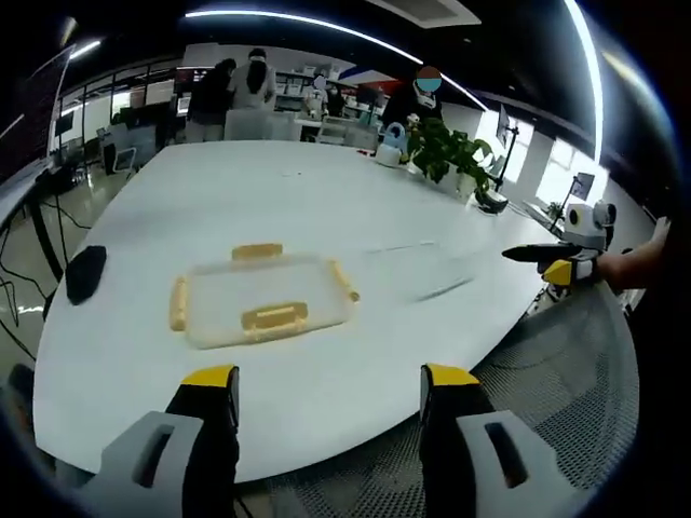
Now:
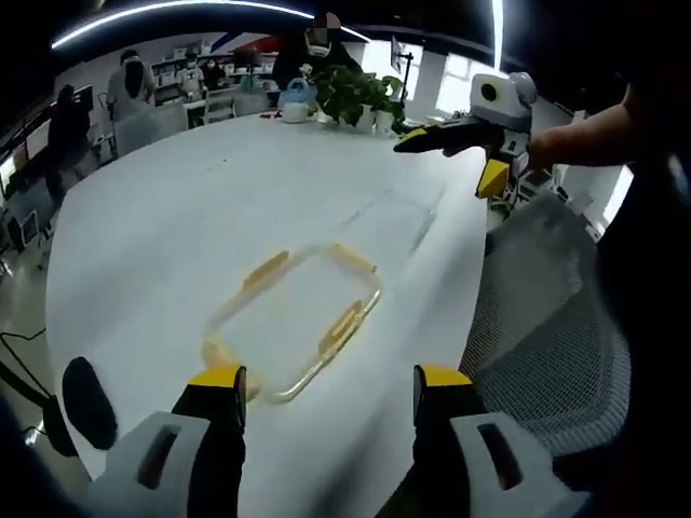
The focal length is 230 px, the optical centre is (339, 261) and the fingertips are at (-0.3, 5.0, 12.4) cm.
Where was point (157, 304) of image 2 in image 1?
[172, 242]
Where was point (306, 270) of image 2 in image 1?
[293, 271]
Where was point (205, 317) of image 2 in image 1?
[193, 265]
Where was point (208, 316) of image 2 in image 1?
[196, 265]
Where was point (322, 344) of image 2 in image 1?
[244, 318]
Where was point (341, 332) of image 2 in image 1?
[271, 322]
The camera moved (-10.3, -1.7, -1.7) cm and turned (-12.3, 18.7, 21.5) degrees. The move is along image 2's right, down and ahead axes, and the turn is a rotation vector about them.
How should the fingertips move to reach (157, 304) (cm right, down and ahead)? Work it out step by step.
Match in image 1: (172, 242)
Lens distortion: noticeable, but triangulation still works here
With the camera's turn undone = (172, 242) rotated by (12.3, -18.7, -21.5) degrees = (9, 282)
Parallax in x = 9 - 157 = -148 px
Pixels from centre = 9 - 339 = -330 px
Depth = (focal length * move right - pixels from centre * move ahead) / parallax = (230 * (-10.3) - (-330) * (-1.7)) / (-148) = (-2369 - 561) / (-148) = -2930 / (-148) = 19.8 cm
Right of the camera ≈ -20.9 cm
Down from the camera ≈ 5.0 cm
From the fingertips = (right, down, depth) - fingertips = (-20.9, 5.0, 19.8) - (-0.3, 5.0, 12.4) = (-20.6, 0.0, 7.4) cm
Between the fingers? no
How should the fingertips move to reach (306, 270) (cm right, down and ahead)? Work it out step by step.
Match in image 1: (293, 271)
Lens distortion: small
With the camera's turn undone = (293, 271) rotated by (12.3, -18.7, -21.5) degrees = (206, 254)
Parallax in x = 206 - 306 = -100 px
Pixels from centre = 206 - 339 = -133 px
Depth = (focal length * move right - pixels from centre * move ahead) / parallax = (230 * (-10.3) - (-133) * (-1.7)) / (-100) = (-2369 - 226.1) / (-100) = -2595.1 / (-100) = 26.0 cm
Right of the camera = (x - centre x) * depth / focal length = (306 - 339) * 26.0 / 230 = -3.7 cm
Down from the camera = (y - centre y) * depth / focal length = (270 - 261) * 26.0 / 230 = 1.0 cm
From the fingertips = (right, down, depth) - fingertips = (-3.7, 1.0, 26.0) - (-0.3, 5.0, 12.4) = (-3.4, -4.0, 13.6) cm
Between the fingers? no
